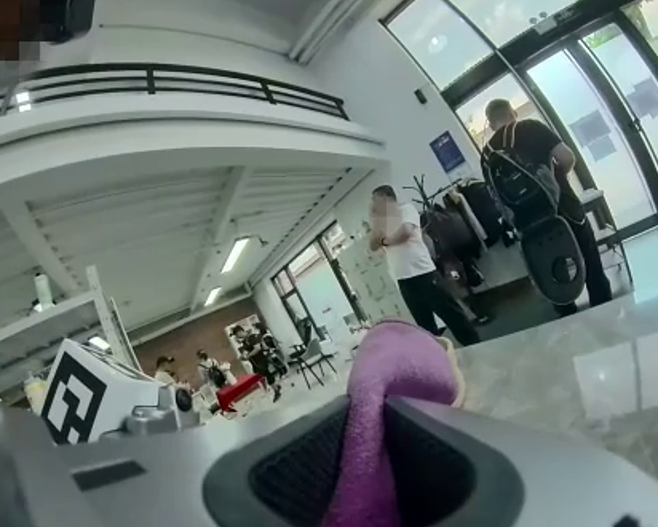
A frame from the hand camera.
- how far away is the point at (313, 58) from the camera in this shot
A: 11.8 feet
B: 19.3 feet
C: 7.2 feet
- A
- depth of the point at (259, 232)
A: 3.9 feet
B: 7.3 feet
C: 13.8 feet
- C
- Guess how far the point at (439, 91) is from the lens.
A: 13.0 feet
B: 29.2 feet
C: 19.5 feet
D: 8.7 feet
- D
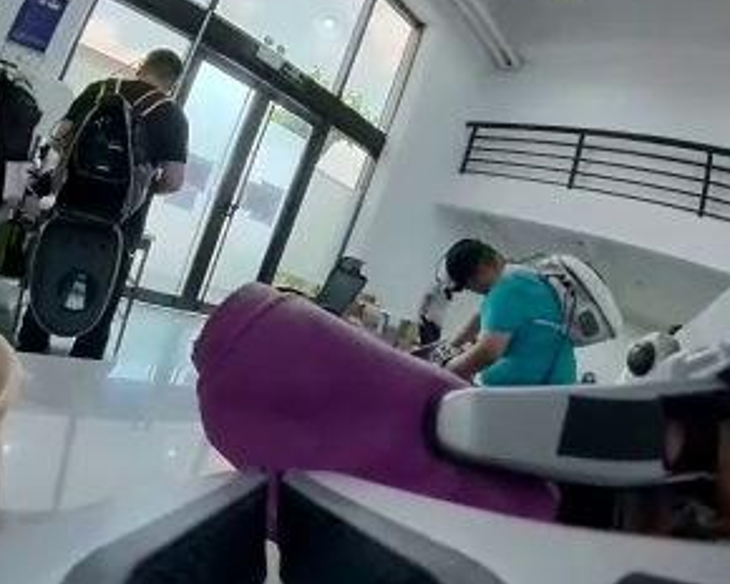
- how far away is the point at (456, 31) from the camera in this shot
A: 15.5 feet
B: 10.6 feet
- A
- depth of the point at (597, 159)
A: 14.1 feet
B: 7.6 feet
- A
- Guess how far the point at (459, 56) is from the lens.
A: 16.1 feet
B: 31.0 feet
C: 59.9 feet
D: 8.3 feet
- A
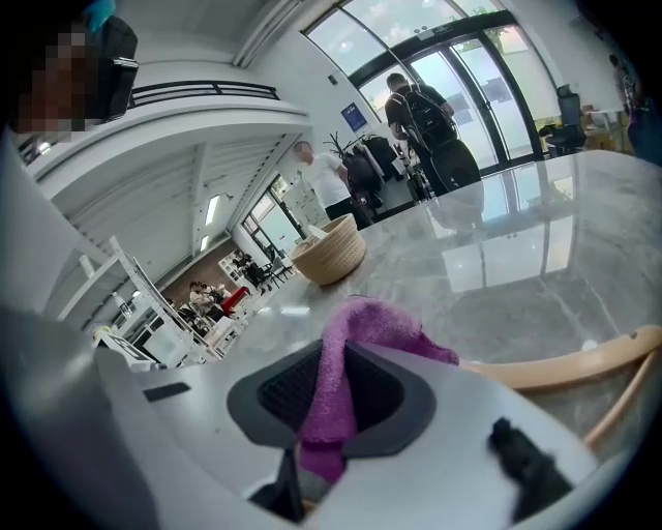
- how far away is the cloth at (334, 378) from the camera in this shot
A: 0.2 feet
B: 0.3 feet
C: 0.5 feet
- B
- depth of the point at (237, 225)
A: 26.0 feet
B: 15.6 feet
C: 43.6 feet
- B
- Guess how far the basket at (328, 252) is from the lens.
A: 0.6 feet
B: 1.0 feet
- B
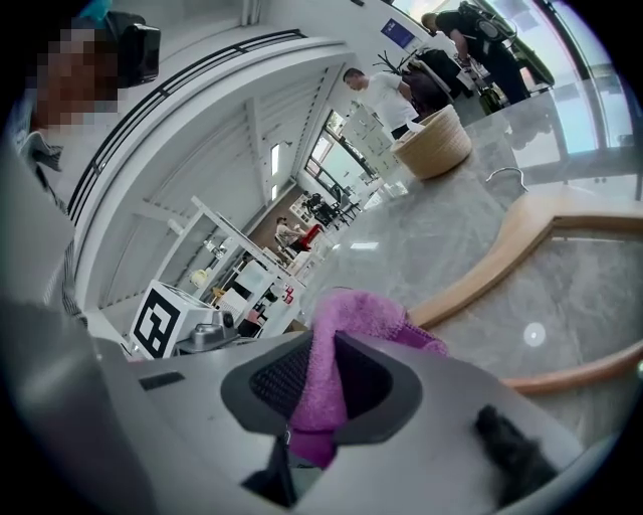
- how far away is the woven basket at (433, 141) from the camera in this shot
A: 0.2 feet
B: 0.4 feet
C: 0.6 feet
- C
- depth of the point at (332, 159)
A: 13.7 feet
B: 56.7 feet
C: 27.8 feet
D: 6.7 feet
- A
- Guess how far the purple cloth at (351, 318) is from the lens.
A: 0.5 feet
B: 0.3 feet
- B
